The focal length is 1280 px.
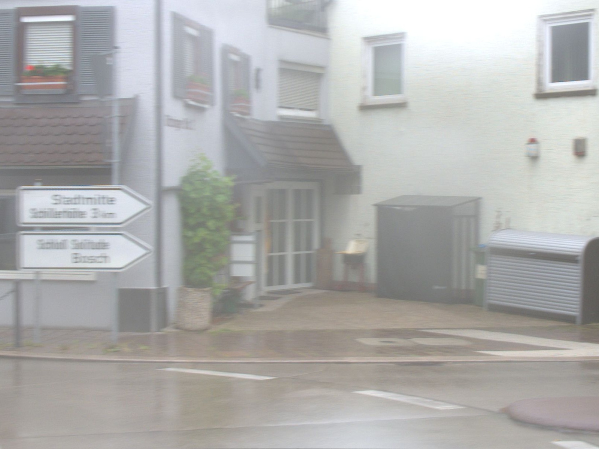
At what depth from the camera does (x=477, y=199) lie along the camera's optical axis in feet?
75.2

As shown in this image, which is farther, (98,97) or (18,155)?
(98,97)

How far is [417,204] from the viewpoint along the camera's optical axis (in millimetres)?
24143

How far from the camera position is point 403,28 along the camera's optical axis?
24.3 meters

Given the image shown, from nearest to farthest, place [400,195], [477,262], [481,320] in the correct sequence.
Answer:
[481,320]
[477,262]
[400,195]

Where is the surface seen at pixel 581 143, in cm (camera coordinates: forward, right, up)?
(2127, 467, 134)

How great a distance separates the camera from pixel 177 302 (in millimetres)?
18098

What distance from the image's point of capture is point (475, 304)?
873 inches

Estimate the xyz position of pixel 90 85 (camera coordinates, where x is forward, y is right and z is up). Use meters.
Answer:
(17.77, -2.90, 1.92)

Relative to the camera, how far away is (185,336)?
18145 millimetres

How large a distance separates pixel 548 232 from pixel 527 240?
0.67 metres

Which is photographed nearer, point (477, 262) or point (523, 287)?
point (523, 287)

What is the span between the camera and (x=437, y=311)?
69.0ft

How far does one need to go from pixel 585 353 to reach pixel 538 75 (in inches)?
268

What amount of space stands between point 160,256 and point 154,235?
1.05 ft

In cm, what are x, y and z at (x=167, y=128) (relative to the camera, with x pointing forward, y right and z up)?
(1770, -182, 132)

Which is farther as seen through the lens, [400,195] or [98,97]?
[400,195]

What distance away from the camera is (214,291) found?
17.9 meters

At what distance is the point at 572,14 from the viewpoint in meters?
21.4

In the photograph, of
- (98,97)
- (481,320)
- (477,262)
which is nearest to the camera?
(98,97)

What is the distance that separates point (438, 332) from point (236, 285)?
3.03m

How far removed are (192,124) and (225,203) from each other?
1.24m

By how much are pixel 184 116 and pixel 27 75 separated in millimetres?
2924
